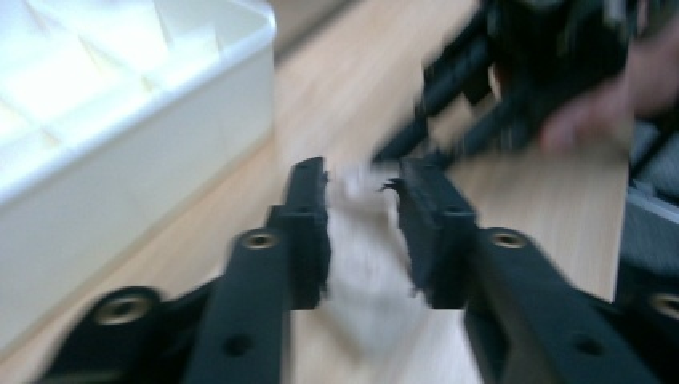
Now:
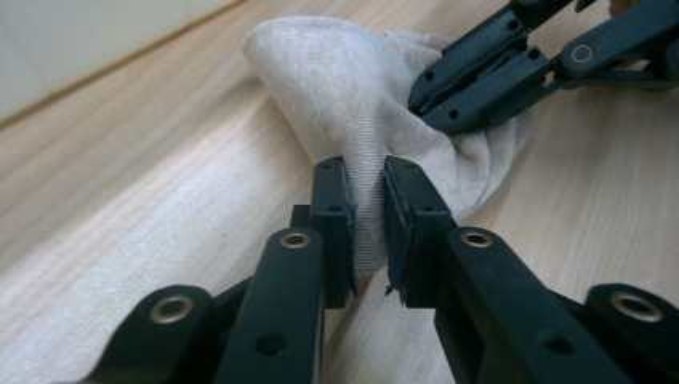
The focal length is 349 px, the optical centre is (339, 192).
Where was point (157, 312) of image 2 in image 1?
on the gripper
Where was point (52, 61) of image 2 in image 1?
[151, 199]
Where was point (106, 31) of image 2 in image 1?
[180, 174]
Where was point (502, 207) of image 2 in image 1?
hidden
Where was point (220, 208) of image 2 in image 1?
hidden
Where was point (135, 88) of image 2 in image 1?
[196, 204]
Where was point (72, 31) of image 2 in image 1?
[163, 180]
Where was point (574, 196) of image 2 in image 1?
hidden
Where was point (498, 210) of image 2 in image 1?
hidden
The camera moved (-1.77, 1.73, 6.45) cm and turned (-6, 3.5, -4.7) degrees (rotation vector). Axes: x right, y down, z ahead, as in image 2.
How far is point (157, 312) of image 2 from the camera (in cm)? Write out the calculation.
Same point in image 1: it moves with the camera, so can't triangulate
Estimated depth ≈ 5.5 cm
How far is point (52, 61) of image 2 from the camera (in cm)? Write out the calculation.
Same point in image 1: (151, 199)
Lens distortion: small
Corrected for the turn = (151, 199) rotated by (6, -3.5, 4.7) degrees = (123, 145)
Shift in y = 145 − 61 = 84 px
Pixels from centre = 145 − 192 = -47 px
Depth = (focal length × move down − pixels from centre × move ahead) / shift = (349 × 1.73 − (-47) × 6.45) / 84 = (603.77 − (-303.15)) / 84 = 906.92 / 84 = 10.8 cm
